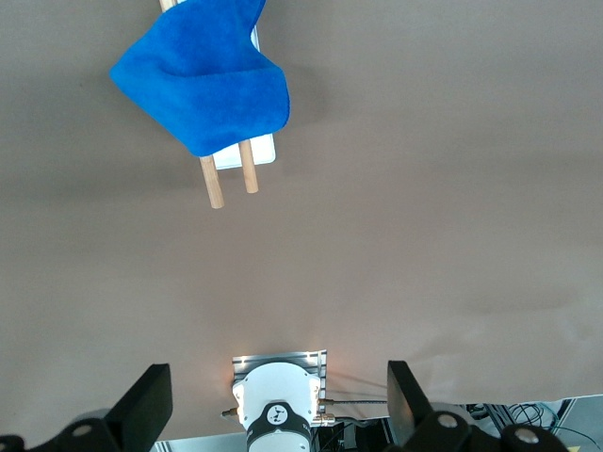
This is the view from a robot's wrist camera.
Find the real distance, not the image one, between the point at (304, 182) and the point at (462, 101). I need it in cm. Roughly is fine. 25 cm
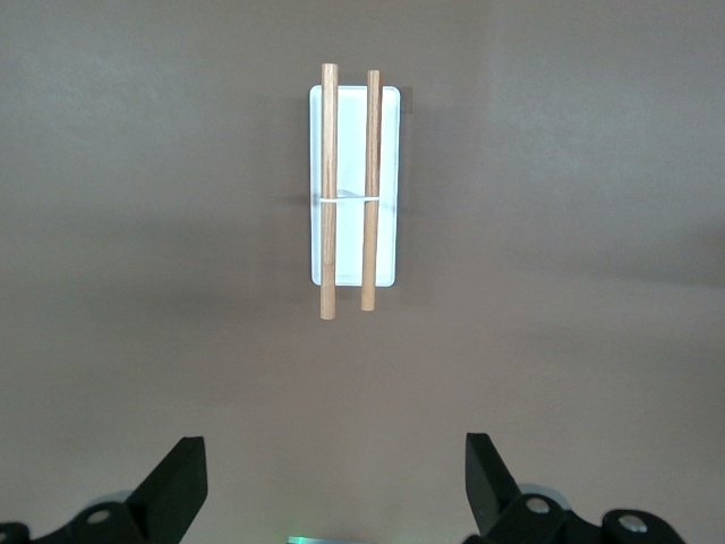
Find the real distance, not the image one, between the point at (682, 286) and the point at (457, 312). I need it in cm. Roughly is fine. 29 cm
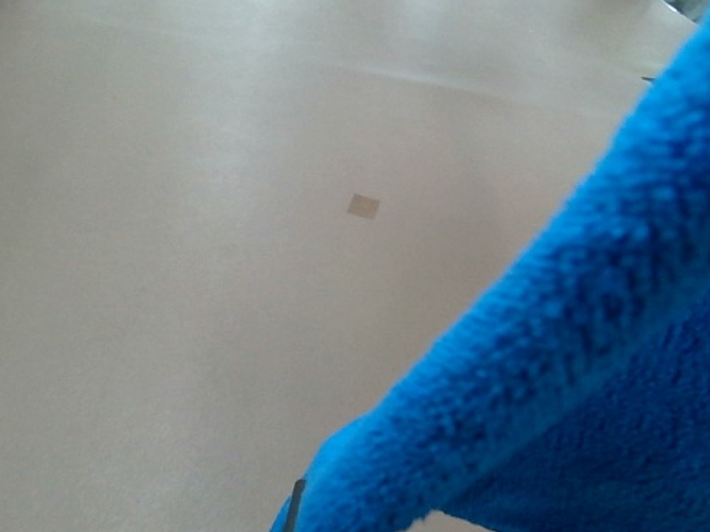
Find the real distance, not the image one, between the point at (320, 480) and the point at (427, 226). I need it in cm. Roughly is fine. 41 cm
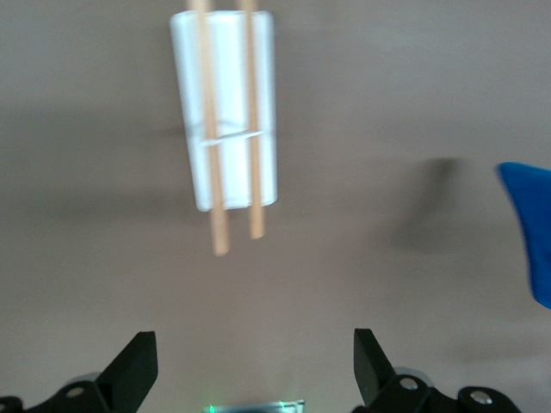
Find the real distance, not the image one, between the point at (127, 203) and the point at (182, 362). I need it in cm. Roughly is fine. 29 cm
